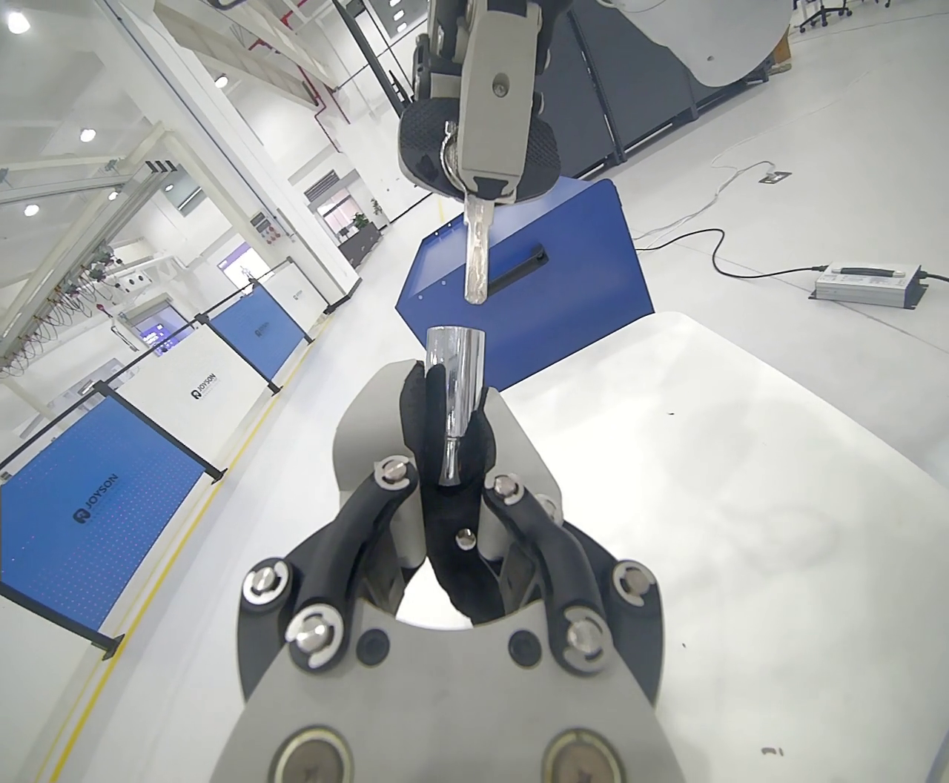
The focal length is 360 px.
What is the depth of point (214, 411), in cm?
343.4
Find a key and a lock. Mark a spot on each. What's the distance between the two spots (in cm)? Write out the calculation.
Key: at (476, 252), depth ≈ 12.7 cm
Lock: at (452, 385), depth ≈ 10.9 cm
Difference in the image plane ≈ 5.0 cm
Depth difference = 12.7 − 10.9 = 1.8 cm
Total distance = √(difference in the image plane² + depth difference²) = √(5.0² + 1.8²) = 5.3 cm
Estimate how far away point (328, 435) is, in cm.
246.3
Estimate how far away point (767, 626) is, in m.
0.239
